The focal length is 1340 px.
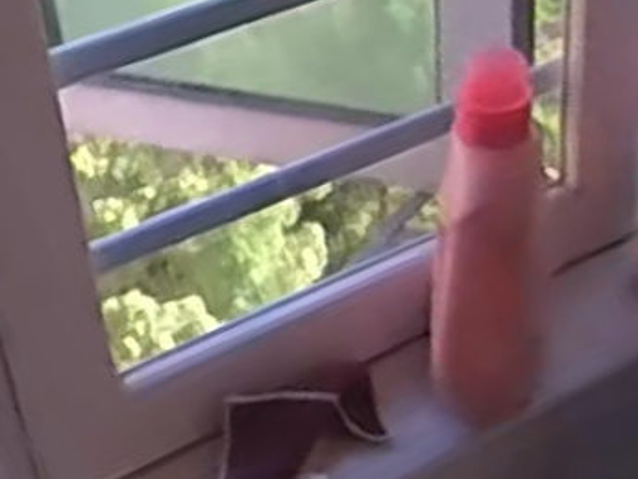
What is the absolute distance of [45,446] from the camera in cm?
101.7

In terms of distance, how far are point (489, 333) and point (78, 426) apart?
1.064ft

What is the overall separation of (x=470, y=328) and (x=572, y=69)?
24.1 cm

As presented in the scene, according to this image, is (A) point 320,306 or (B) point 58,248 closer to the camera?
(B) point 58,248

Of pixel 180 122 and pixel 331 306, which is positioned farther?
pixel 180 122

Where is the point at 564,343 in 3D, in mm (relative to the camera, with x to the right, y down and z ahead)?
(204, 86, 1113)

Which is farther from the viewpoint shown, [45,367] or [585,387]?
[585,387]

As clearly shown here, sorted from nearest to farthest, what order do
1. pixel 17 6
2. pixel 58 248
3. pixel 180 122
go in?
pixel 17 6 < pixel 58 248 < pixel 180 122

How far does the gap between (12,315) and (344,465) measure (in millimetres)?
316

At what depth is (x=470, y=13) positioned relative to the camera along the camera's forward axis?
1179 millimetres

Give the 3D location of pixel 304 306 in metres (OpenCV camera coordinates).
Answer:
(-0.012, 0.055, 1.113)

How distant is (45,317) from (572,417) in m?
0.46

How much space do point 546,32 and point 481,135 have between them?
0.740ft

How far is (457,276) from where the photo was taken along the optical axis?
39.85 inches

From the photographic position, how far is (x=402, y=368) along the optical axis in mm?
1112

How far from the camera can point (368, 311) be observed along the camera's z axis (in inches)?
43.46

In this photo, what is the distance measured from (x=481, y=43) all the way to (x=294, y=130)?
0.28m

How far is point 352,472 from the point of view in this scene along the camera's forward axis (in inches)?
43.99

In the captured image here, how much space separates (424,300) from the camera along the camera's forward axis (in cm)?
109.2

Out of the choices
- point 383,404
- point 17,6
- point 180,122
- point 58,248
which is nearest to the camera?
point 17,6

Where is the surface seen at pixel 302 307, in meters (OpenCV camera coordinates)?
(-0.014, 0.057, 1.114)

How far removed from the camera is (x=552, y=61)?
113.1cm

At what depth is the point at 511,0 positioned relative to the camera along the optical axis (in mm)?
1156
